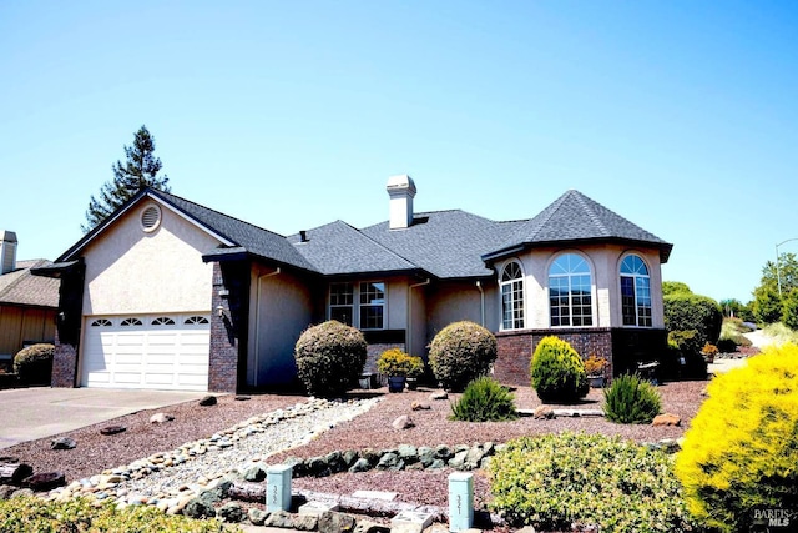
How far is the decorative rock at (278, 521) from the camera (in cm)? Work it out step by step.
Endpoints: (265, 519), (292, 522)
Actual size: about 28.8 cm
Apparent size = sqrt((292 - 265)^2 + (522 - 519)^2) = 27 px
Focal length: about 540 px
Depth = focal length * actual size / apparent size = 540 * 28.8 / 27 = 576.0 cm
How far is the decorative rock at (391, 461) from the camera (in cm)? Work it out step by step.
Endpoints: (377, 463), (404, 463)
Actual size: about 36.4 cm
Apparent size = 404 - 377 = 27 px
Depth = focal length * actual size / apparent size = 540 * 36.4 / 27 = 728.0 cm
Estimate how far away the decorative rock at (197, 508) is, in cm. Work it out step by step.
Endpoints: (183, 511), (215, 511)
Actual size: about 36.2 cm
Apparent size = 215 - 183 = 32 px
Depth = focal length * actual size / apparent size = 540 * 36.2 / 32 = 610.9 cm
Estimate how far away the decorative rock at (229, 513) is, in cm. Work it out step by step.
Endpoints: (216, 512), (246, 512)
Actual size: about 33.0 cm
Apparent size = 246 - 216 = 30 px
Depth = focal length * actual size / apparent size = 540 * 33.0 / 30 = 594.0 cm
